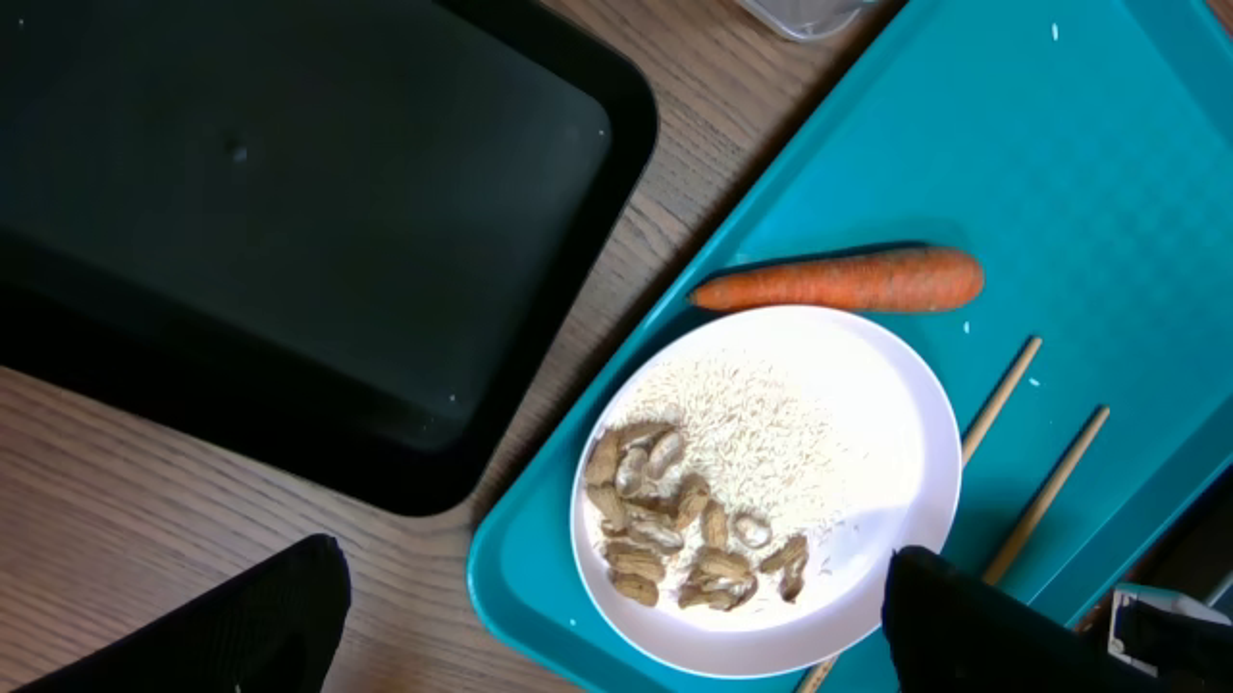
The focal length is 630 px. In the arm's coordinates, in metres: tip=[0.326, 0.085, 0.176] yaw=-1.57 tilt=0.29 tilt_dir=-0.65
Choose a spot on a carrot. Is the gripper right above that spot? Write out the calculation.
Carrot: pixel (910, 280)
Going straight down, the gripper lands at: (544, 339)
Offset right in the image ≈ 0.156 m
Offset up in the image ≈ 0.023 m
Image right, in the arm's axes = (cos(yaw), sin(yaw)) = (cos(-1.57), sin(-1.57)) = (0.001, -1.000)
Image up, in the arm's axes = (-sin(yaw), cos(yaw)) = (1.000, 0.001)
Move = offset right × image right + offset up × image up = 0.156 × (0.001, -1.000) + 0.023 × (1.000, 0.001) = (0.023, -0.156) m
New position = tip + move = (0.326, 0.085) + (0.023, -0.156) = (0.349, -0.071) m
Distance to move = √(0.023² + (-0.156)²) = 0.158 m
Lined up (within 0.02 m)? 0.158 ≥ 0.02, so no
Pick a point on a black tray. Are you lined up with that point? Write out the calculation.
Black tray: pixel (318, 179)
Going straight down, the gripper lands at: (544, 339)
Offset right in the image ≈ -0.085 m
Offset up in the image ≈ 0.062 m
Image right, in the arm's axes = (cos(yaw), sin(yaw)) = (cos(-1.57), sin(-1.57)) = (0.001, -1.000)
Image up, in the arm's axes = (-sin(yaw), cos(yaw)) = (1.000, 0.001)
Move = offset right × image right + offset up × image up = -0.085 × (0.001, -1.000) + 0.062 × (1.000, 0.001) = (0.062, 0.085) m
New position = tip + move = (0.326, 0.085) + (0.062, 0.085) = (0.388, 0.170) m
Distance to move = √(0.062² + 0.085²) = 0.105 m
Lined up (within 0.02 m)? 0.105 ≥ 0.02, so no
